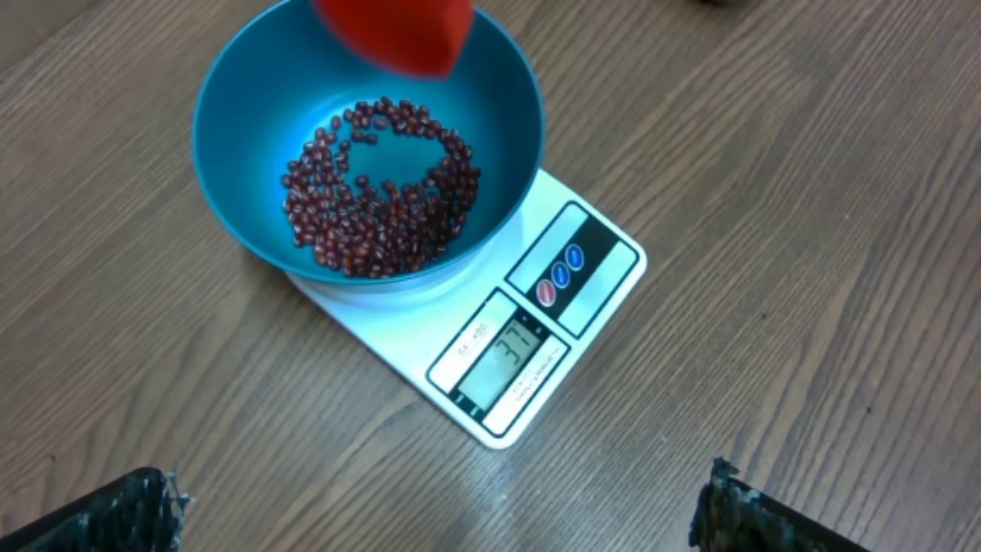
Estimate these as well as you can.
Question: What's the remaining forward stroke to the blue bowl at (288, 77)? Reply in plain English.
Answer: Measured along the approach axis, the fingertips are short of the blue bowl by 0.258 meters.

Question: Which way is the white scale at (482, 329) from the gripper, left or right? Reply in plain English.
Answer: In this image, the white scale sits on the gripper's right.

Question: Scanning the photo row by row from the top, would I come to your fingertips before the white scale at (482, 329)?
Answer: No.

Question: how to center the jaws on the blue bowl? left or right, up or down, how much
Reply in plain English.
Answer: To point right at the blue bowl, I need to shift 0.085 meters left and 0.053 meters up.

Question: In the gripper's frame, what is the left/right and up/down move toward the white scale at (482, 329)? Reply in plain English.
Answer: In the gripper frame, pointing the fingers straight at the white scale at (482, 329) calls for a shift of 0.023 meters right and 0.077 meters down.

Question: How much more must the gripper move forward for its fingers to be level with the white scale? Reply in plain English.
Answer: The axial distance from the jaws to the white scale is 0.204 meters.

